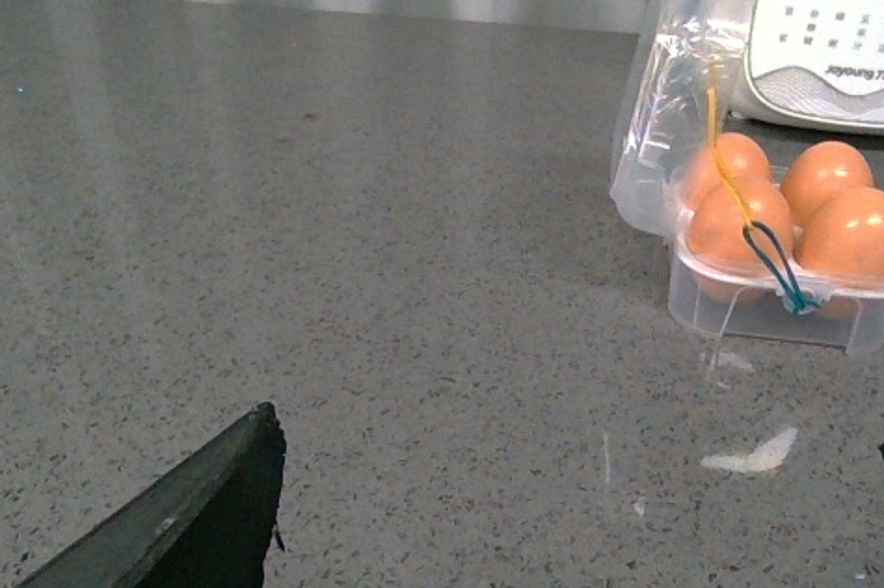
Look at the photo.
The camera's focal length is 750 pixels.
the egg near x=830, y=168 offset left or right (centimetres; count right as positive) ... 13
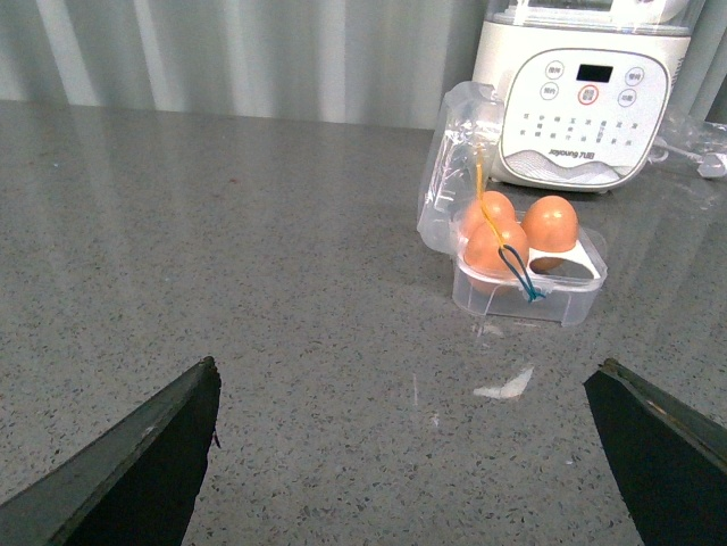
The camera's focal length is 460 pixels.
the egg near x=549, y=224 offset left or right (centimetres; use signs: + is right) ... 13
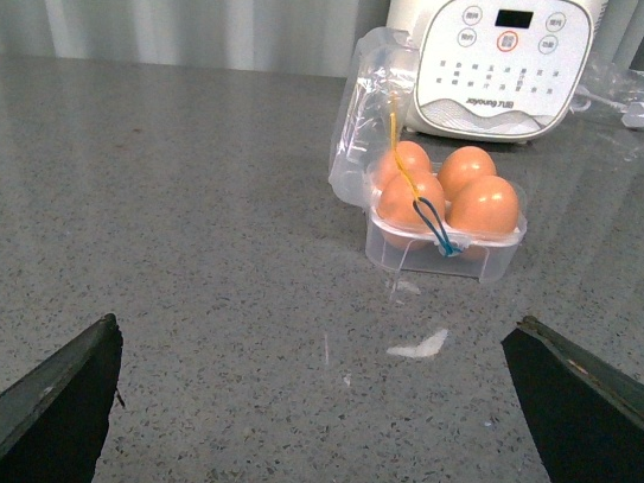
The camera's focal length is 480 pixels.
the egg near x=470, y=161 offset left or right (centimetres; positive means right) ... 13
